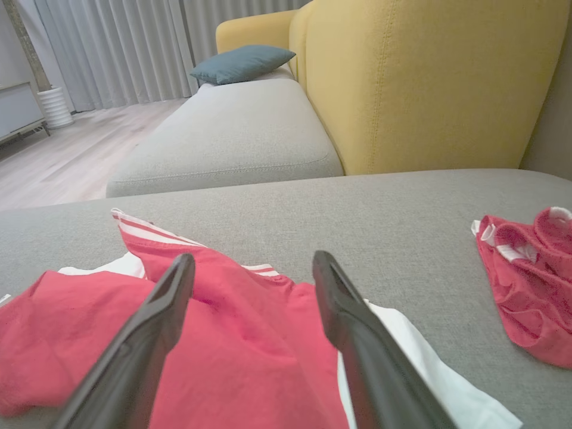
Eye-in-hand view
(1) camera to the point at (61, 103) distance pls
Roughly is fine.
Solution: 289 cm.
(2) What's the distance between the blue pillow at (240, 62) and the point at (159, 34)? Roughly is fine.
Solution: 236 cm.
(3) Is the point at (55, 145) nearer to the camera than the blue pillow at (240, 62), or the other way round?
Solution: The blue pillow at (240, 62).
